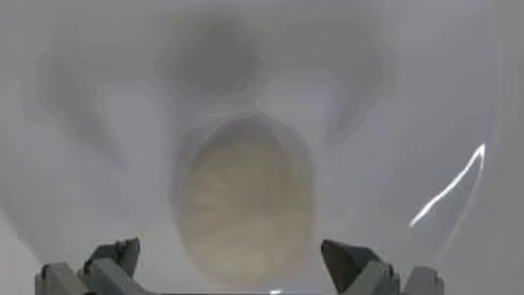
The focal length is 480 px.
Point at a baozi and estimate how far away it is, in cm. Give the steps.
Location: (245, 200)
Endpoints: (246, 139), (246, 284)
Size in the image = 284 − 139 = 145 px
Actual size ≈ 8.9 cm
Depth = focal length × actual size / size in the image = 480 × 8.9 / 145 = 29.5 cm
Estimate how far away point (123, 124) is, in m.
0.29
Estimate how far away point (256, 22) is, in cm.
29.9
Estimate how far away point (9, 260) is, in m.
0.28
